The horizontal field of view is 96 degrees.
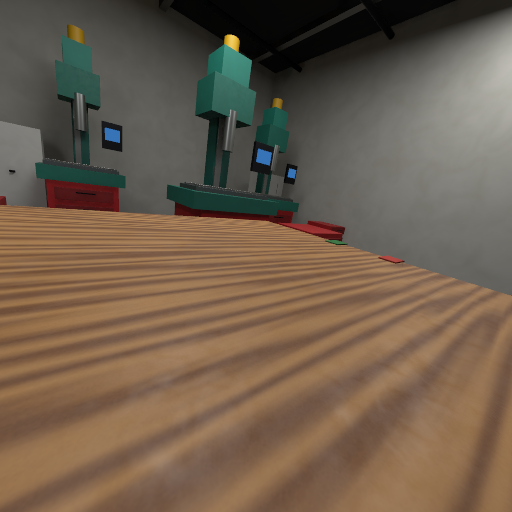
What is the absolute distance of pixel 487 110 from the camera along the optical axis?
2.966m

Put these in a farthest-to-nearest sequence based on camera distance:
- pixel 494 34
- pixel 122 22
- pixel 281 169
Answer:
pixel 281 169 > pixel 122 22 > pixel 494 34

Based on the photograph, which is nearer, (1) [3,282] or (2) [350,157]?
(1) [3,282]

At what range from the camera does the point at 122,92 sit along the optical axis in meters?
4.107

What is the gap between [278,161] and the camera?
5.904m

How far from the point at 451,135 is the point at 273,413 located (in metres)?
4.522

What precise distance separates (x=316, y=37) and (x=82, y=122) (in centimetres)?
438.2

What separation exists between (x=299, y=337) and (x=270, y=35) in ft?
19.876

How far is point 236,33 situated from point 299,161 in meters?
2.771

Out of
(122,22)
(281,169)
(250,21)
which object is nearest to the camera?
(122,22)

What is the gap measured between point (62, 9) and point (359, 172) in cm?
536.3

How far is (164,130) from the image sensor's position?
470.2 cm

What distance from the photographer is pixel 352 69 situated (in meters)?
4.296

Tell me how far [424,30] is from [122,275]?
5.345 metres

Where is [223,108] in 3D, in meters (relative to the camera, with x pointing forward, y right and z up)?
(2.647, -0.379, 1.719)

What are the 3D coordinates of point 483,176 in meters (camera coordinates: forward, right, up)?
(3.027, 3.032, 1.060)

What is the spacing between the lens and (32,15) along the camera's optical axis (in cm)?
324.4

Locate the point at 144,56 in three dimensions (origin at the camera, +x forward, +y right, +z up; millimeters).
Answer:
(4140, -2033, 3637)

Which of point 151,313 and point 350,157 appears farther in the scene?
point 350,157

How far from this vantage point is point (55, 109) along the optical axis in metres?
3.666

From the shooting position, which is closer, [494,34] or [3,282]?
[3,282]

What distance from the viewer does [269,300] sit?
472 mm

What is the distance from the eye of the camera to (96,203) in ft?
10.849
